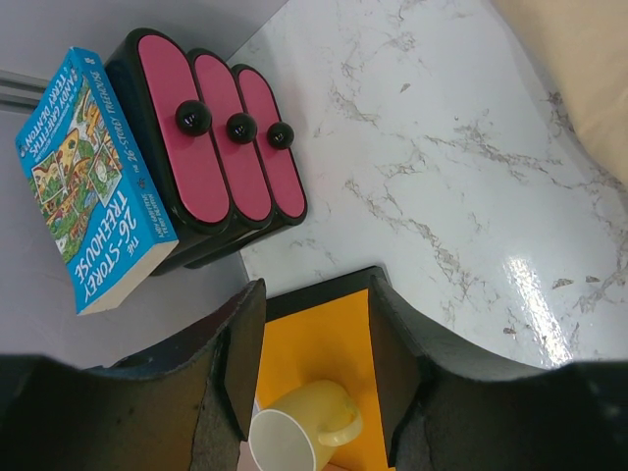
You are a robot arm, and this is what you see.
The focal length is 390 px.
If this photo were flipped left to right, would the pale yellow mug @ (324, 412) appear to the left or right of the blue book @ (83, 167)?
left
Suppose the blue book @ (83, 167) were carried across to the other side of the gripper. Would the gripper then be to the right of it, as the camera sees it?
no
